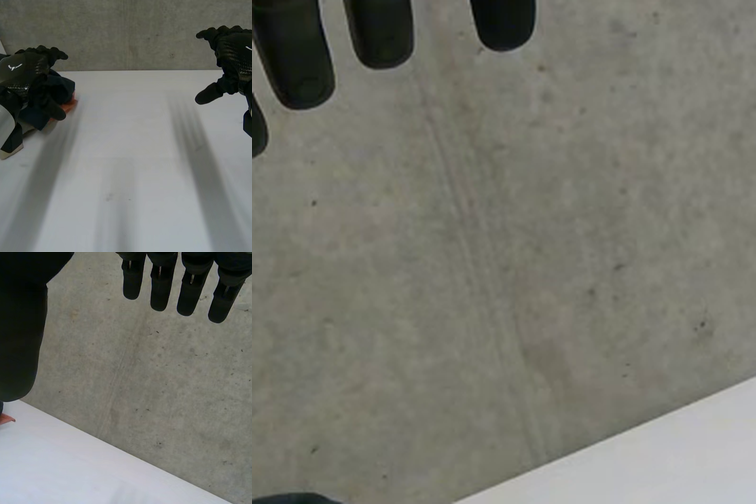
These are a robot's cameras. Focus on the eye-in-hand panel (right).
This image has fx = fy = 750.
Input: distance camera the surface at <351, 199>
[a] 69.6 cm [b] 107.9 cm
Output: a
Input: Give me the depth of the surface at <747, 127>.
[a] 81.4 cm [b] 50.2 cm
Output: a
Input: Now find how far the surface at <728, 277> is from the surface at <351, 199>.
[a] 19.6 cm [b] 41.1 cm
Output: b
Input: How far does the surface at <728, 277> lie from the point of view of this shot?
[a] 81.1 cm [b] 18.4 cm [c] 8.8 cm [d] 38.6 cm
Output: a
Input: Measure the straight-line distance from the surface at <409, 379> to the surface at <747, 127>.
[a] 27.2 cm [b] 74.7 cm [c] 45.1 cm [d] 16.4 cm
Output: c
Input: Tell me if the surface at <389, 301> is nearer to the camera than 150 cm.
[a] Yes [b] No
Output: a
Input: Please compute the straight-line distance between the surface at <459, 40> and the surface at <556, 202>.
[a] 53.4 cm [b] 18.0 cm [c] 31.0 cm
Output: b
Input: how far away is the surface at <556, 202> from the camera in this shot
[a] 143.4 cm [b] 75.3 cm
Output: b
